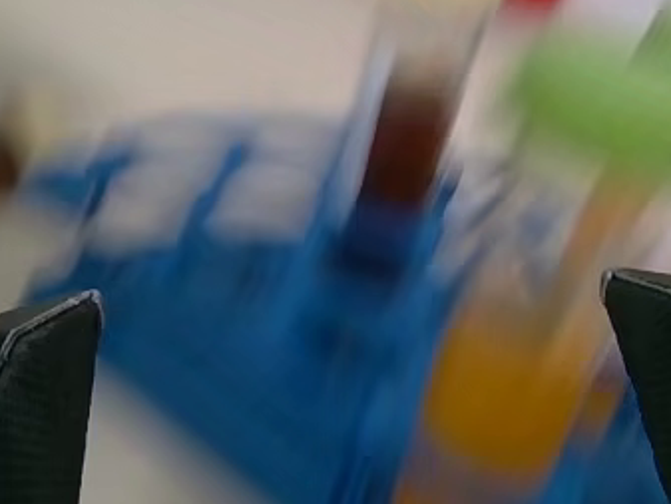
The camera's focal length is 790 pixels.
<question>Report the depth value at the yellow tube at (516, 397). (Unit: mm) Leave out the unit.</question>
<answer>138</answer>
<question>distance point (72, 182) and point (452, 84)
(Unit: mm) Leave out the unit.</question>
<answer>102</answer>
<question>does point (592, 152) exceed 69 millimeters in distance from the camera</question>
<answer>yes</answer>
